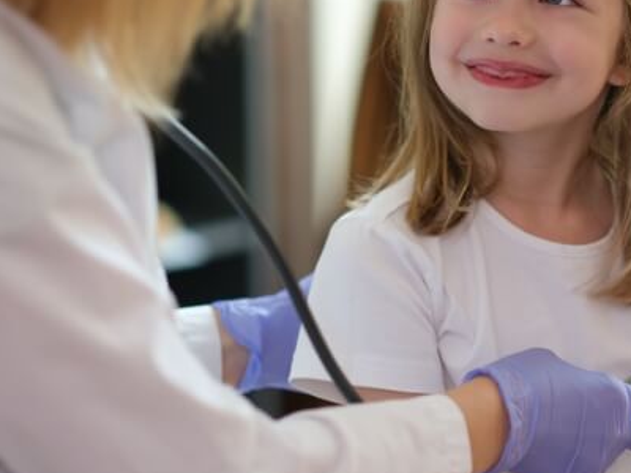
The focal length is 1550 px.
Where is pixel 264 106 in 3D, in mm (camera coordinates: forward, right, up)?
(2582, -86, 217)

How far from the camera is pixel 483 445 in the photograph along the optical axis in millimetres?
1107

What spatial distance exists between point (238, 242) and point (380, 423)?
1662 mm

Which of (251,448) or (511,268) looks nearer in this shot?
(251,448)

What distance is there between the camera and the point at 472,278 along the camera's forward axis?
4.27 feet

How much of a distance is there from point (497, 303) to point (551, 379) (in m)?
0.15

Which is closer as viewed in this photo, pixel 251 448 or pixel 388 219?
pixel 251 448

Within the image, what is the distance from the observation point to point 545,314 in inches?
51.1

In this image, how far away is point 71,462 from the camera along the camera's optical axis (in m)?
0.93

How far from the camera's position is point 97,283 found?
920 mm

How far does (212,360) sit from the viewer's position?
4.55 ft

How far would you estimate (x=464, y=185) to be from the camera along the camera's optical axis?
4.34 ft

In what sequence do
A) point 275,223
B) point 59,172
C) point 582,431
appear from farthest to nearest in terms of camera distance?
point 275,223 → point 582,431 → point 59,172

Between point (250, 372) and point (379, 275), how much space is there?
0.20m

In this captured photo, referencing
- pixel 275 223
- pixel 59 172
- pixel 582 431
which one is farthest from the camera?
pixel 275 223

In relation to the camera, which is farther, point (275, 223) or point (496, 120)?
point (275, 223)

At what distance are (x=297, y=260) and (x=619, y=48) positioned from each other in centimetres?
153

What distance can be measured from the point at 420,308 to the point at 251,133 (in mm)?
1325

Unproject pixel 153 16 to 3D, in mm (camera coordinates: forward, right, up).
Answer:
(944, -99, 135)

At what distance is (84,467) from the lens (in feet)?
3.04

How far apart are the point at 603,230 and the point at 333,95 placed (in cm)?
147

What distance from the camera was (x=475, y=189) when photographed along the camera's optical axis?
1329 millimetres

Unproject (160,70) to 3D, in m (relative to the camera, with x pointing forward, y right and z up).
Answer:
(0.96, -0.10, 0.10)
